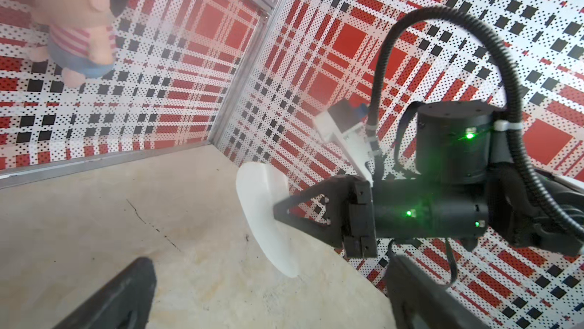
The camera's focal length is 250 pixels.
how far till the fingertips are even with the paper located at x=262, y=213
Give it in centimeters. 13.9 centimeters.
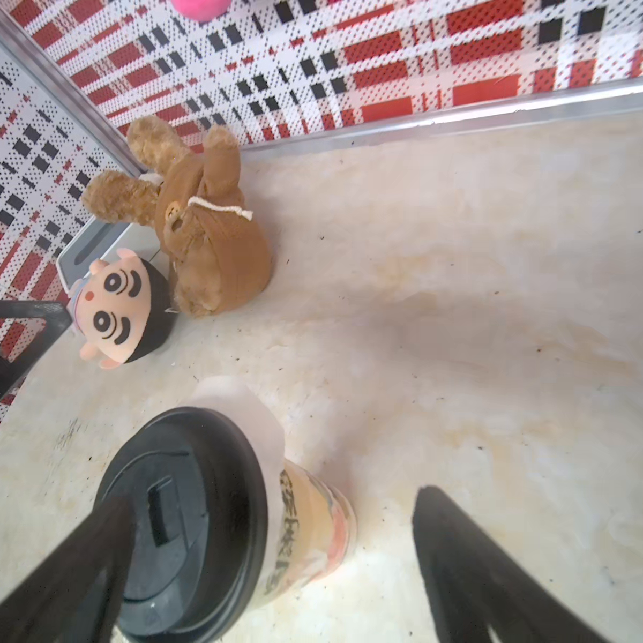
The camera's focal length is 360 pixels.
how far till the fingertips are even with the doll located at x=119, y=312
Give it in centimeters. 31.2 centimeters.
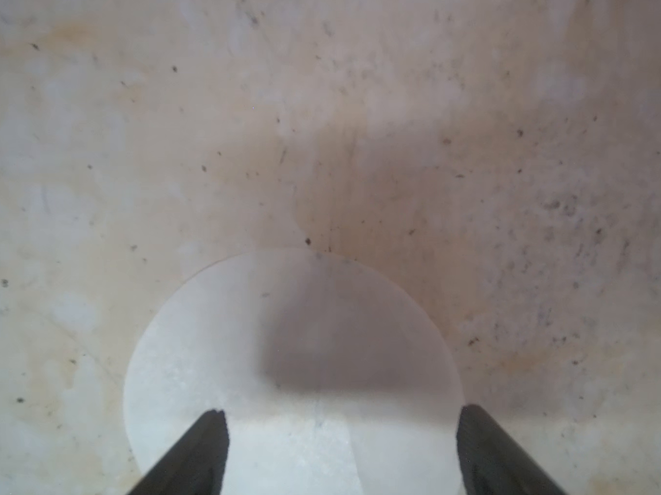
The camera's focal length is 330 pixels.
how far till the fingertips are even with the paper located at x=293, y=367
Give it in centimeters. 2.6 centimeters.
